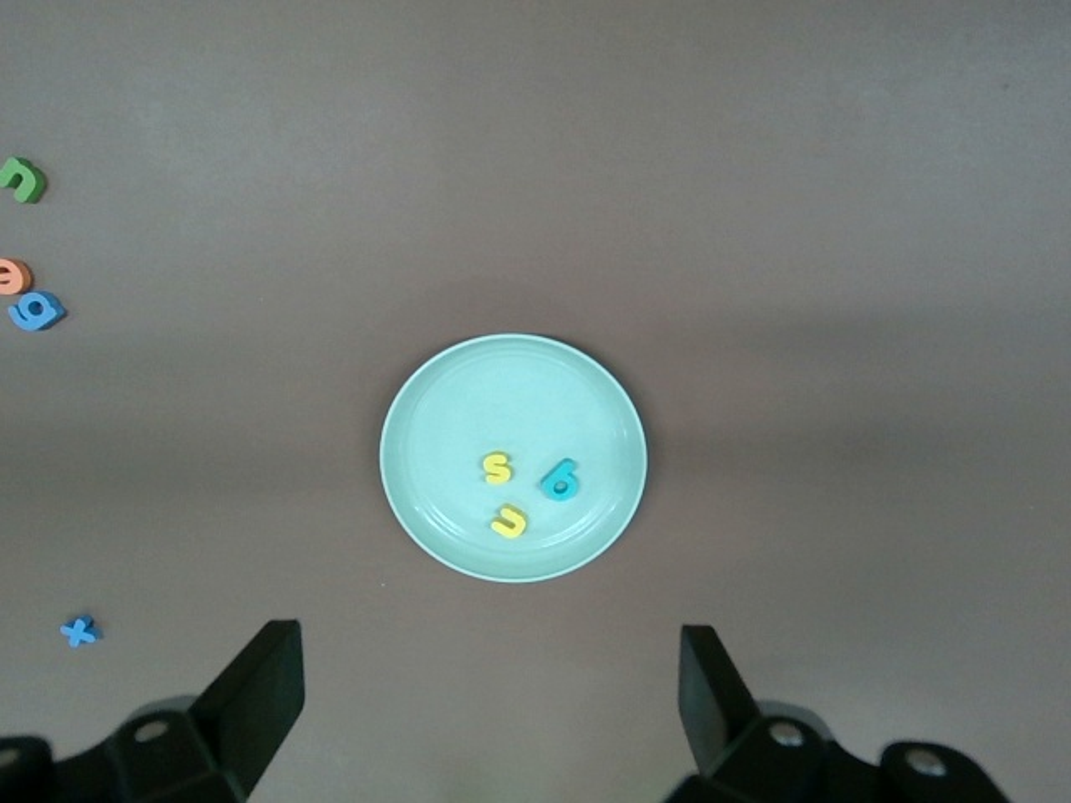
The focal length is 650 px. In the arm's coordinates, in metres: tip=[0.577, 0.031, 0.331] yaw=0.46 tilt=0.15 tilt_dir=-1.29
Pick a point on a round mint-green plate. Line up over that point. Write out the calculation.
Round mint-green plate: at (526, 397)
Spot straight below the gripper: (532, 369)
Offset right in the image: about -0.004 m
Offset up in the image: about -0.022 m
Image right, in the arm's axes = (cos(yaw), sin(yaw)) = (cos(0.46), sin(0.46)) = (0.896, 0.444)
Image up, in the arm's axes = (-sin(yaw), cos(yaw)) = (-0.444, 0.896)
Move = offset right * image right + offset up * image up = -0.004 * (0.896, 0.444) + (-0.022) * (-0.444, 0.896) = (0.006, -0.021) m
New position = tip + move = (0.577, 0.031) + (0.006, -0.021) = (0.583, 0.010) m
Distance to move = sqrt(0.006^2 + (-0.021)^2) = 0.022 m
Already lined up (within 0.02 m)? 0.022 >= 0.02, so no
